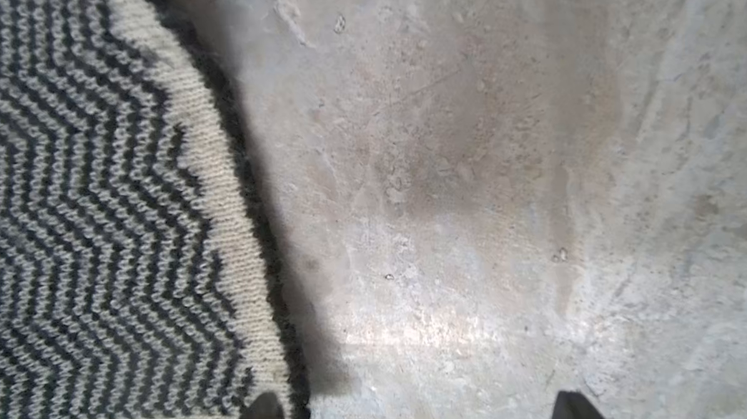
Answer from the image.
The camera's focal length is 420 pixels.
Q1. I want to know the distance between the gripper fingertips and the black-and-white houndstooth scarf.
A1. I estimate 16.7 centimeters.

